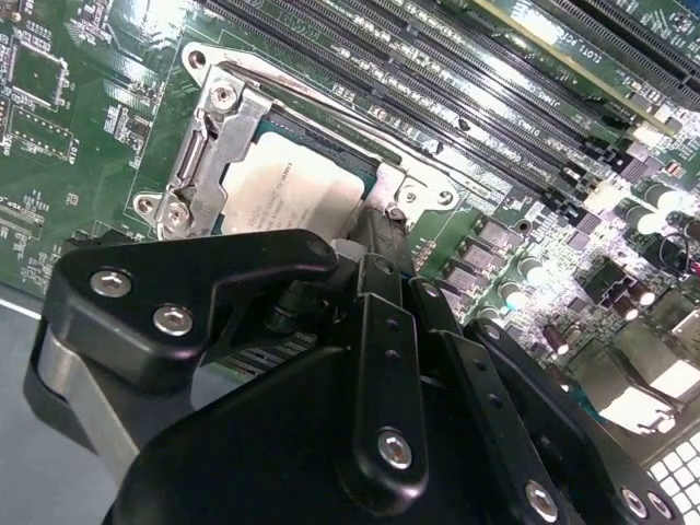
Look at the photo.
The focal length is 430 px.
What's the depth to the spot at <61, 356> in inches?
2.7 inches
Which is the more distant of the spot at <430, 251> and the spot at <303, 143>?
the spot at <430, 251>
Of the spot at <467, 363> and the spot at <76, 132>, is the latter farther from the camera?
yep
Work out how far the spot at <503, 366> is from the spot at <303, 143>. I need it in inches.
3.6 inches
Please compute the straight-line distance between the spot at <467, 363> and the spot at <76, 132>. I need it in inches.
5.8 inches
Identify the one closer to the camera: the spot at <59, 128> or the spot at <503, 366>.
the spot at <503, 366>
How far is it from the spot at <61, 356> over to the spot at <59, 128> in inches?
4.5 inches
